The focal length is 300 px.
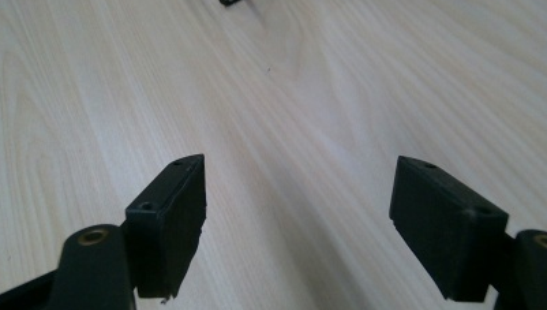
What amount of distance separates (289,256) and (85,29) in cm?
21.5

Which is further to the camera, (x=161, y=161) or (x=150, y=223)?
(x=161, y=161)

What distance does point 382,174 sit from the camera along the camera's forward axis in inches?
6.48

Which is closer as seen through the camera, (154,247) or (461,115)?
(154,247)

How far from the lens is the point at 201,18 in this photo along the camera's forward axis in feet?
0.68

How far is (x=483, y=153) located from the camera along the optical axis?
0.16 m

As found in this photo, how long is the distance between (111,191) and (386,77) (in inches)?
7.09

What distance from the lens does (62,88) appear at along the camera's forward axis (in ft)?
0.65

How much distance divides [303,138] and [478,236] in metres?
0.11

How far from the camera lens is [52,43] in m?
0.21

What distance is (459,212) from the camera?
2.75 inches

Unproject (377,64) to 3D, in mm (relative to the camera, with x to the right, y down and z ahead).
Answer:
(65, -57, 187)

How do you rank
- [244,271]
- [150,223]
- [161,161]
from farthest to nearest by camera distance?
[161,161] → [244,271] → [150,223]

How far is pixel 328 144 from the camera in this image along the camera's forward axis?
17.2 cm

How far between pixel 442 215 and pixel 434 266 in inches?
0.59

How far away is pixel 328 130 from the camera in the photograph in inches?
6.89

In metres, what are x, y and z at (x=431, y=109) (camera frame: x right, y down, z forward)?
(0.093, -0.027, 0.175)

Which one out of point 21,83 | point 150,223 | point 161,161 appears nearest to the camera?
point 150,223

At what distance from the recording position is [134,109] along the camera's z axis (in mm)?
189

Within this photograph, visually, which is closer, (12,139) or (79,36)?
(12,139)

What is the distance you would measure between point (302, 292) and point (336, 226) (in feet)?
0.12

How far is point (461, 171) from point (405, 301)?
75 millimetres

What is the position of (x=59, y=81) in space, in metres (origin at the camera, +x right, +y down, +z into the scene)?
(-0.148, -0.051, 0.200)
